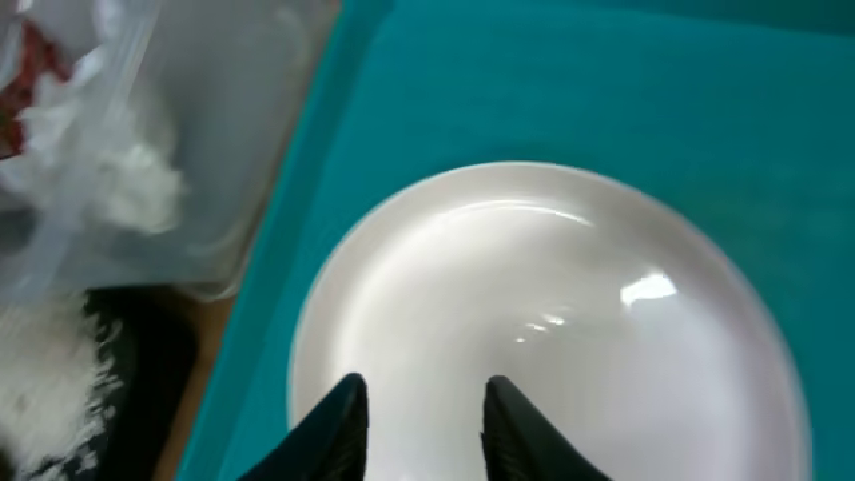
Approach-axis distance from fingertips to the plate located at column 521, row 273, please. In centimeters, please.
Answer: about 8.9 centimeters
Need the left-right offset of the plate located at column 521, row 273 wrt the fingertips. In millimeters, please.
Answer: right by 41 millimeters
